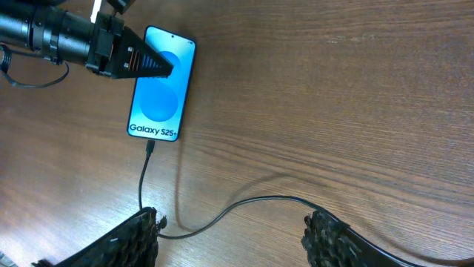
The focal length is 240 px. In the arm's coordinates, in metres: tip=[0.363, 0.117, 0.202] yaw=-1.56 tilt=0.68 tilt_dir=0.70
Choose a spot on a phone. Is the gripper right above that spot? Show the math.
Phone: at (158, 101)
Going straight down, the gripper lands at: (317, 175)
Error right in the image ≈ -0.223 m
Error up in the image ≈ 0.102 m
Image right, in the arm's axes = (cos(yaw), sin(yaw)) = (cos(-1.56), sin(-1.56)) = (0.011, -1.000)
Image up, in the arm's axes = (-sin(yaw), cos(yaw)) = (1.000, 0.011)
Move = error right * image right + error up * image up = -0.223 * (0.011, -1.000) + 0.102 * (1.000, 0.011) = (0.100, 0.224) m
New position = tip + move = (0.363, 0.117) + (0.100, 0.224) = (0.463, 0.341) m
Length of the move = sqrt(0.100^2 + 0.224^2) = 0.245 m
Lined up (within 0.02 m)? 0.245 >= 0.02, so no
